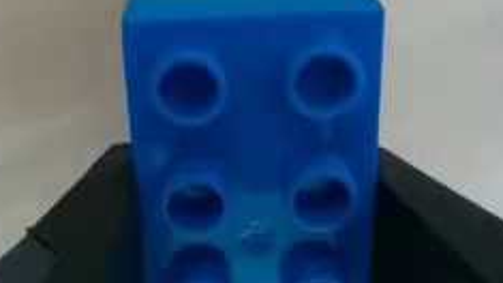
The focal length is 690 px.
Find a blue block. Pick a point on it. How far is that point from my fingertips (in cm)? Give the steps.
Where the fingertips would meet: pixel (244, 181), depth: about 11.0 cm
Blue block: pixel (251, 46), depth: about 8.2 cm
Forward = object depth - fingertip depth = 8.2 - 11.0 = -2.8 cm
Right of the fingertips: about -0.2 cm
Down from the fingertips: about -2.1 cm
Total distance = sqrt(forward^2 + right^2 + down^2) = sqrt((-2.8)^2 + (-0.2)^2 + (-2.1)^2) = 3.5 cm
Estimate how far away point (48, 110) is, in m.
0.149
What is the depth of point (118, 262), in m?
0.074
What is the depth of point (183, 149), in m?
0.087
